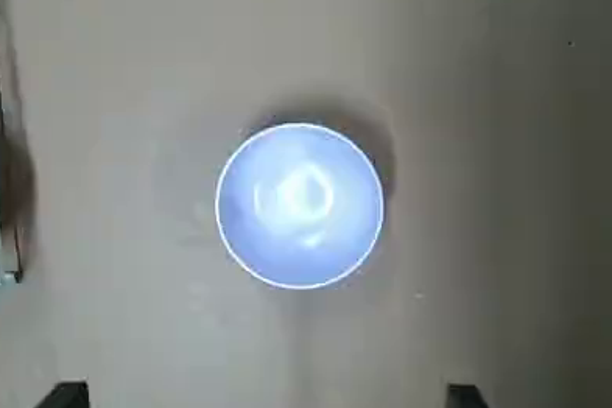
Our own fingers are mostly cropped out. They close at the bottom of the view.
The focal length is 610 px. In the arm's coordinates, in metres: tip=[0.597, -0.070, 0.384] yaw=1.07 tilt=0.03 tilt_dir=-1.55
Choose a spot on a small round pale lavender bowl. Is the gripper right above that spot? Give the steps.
Small round pale lavender bowl: pixel (301, 206)
Going straight down, the gripper lands at: (310, 198)
Offset right in the image ≈ -0.009 m
Offset up in the image ≈ -0.007 m
Image right, in the arm's axes = (cos(yaw), sin(yaw)) = (cos(1.07), sin(1.07)) = (0.480, 0.877)
Image up, in the arm's axes = (-sin(yaw), cos(yaw)) = (-0.877, 0.480)
Move = offset right · image right + offset up · image up = -0.009 · (0.480, 0.877) + (-0.007) · (-0.877, 0.480) = (0.002, -0.011) m
Target = tip + move = (0.597, -0.070) + (0.002, -0.011) = (0.599, -0.081) m
Length of the move = √(0.002² + (-0.011)²) = 0.011 m
Lined up (within 0.02 m)? 0.011 < 0.02, so yes
